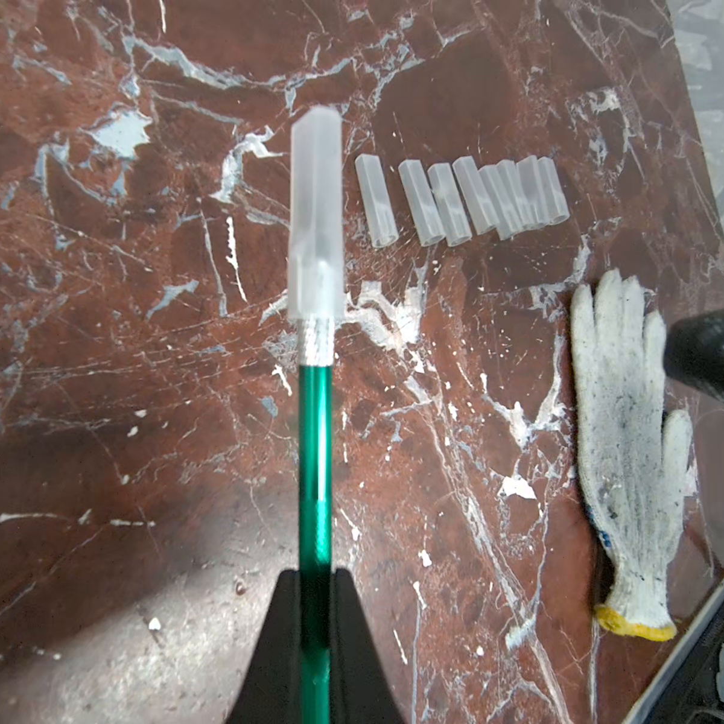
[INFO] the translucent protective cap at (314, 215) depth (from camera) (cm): 8.2
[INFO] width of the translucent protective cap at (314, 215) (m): 0.011
